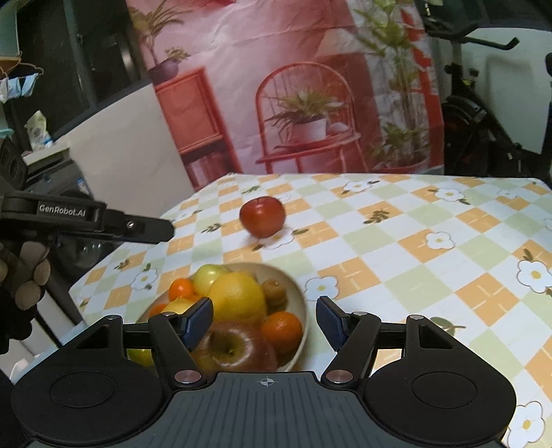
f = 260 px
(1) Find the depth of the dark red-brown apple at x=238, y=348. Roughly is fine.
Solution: Around 17 cm.
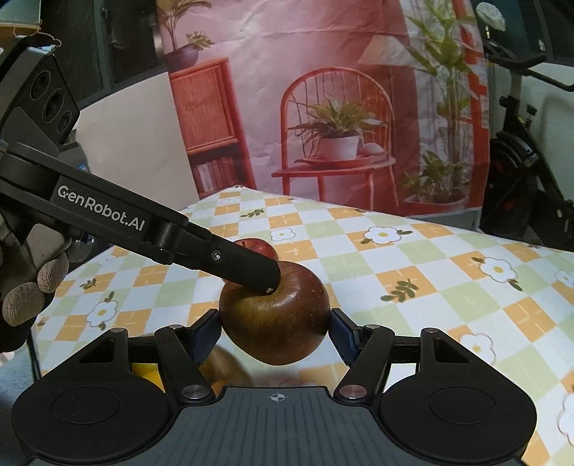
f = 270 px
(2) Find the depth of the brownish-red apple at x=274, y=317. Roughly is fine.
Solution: Around 12 cm.
